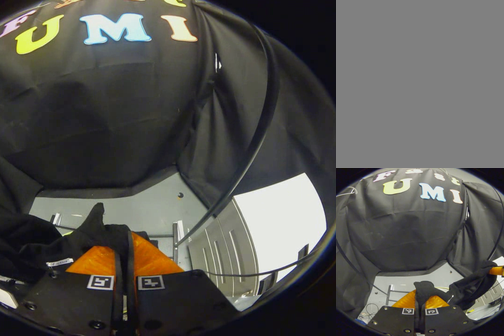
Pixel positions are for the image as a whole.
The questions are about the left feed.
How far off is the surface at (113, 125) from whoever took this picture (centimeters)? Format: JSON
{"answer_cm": 73}
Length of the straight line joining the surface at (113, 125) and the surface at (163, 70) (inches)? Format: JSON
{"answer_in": 18}
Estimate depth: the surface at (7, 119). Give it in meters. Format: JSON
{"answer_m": 0.41}
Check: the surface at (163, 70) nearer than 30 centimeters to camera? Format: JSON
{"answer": false}
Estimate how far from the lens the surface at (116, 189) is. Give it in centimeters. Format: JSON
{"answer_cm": 109}
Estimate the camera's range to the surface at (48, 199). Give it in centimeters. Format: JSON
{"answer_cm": 87}
